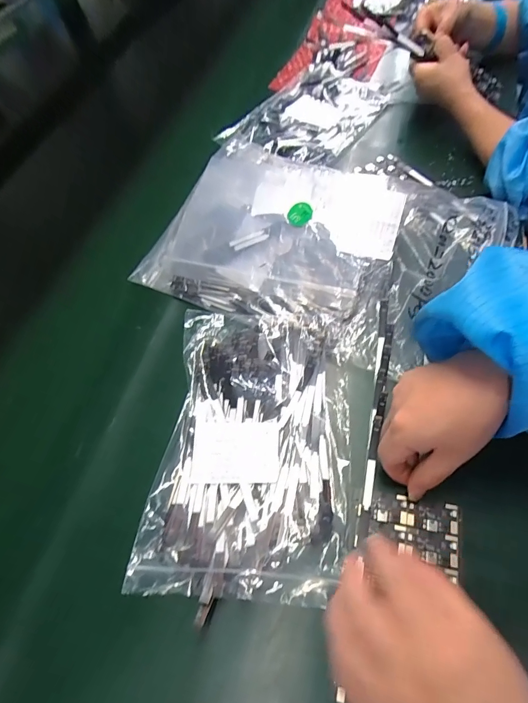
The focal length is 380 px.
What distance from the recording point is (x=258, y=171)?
16.64 inches

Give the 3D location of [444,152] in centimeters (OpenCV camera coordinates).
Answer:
(23.4, -25.3, 49.3)

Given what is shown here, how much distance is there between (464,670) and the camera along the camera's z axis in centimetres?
15.2

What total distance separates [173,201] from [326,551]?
3.846ft

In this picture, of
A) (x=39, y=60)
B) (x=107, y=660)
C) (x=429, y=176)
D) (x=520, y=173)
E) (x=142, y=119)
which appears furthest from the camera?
(x=39, y=60)

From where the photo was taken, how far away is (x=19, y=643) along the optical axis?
334mm

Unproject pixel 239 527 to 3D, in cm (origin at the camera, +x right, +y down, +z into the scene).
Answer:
(-1.7, 13.0, 26.5)

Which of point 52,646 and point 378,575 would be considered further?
point 52,646

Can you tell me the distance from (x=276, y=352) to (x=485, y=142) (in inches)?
14.68

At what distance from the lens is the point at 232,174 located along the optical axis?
1.432 feet

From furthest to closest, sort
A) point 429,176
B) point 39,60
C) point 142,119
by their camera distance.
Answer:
point 39,60
point 142,119
point 429,176

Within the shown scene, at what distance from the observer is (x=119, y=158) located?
1169 millimetres

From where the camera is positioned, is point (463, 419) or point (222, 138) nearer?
point (463, 419)

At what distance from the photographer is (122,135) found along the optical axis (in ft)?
3.838

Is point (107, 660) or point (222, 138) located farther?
point (222, 138)

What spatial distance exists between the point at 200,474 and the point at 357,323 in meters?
0.193

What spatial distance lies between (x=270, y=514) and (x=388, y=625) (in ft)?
0.369

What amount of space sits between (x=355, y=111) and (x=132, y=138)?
2.748 ft

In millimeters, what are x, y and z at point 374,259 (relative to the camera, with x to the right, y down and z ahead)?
(103, -82, 347)

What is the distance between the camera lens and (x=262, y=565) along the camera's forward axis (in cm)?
24.0

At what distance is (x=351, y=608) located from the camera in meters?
0.184

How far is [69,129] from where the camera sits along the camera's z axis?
1093mm

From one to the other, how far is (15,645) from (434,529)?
15.07 inches
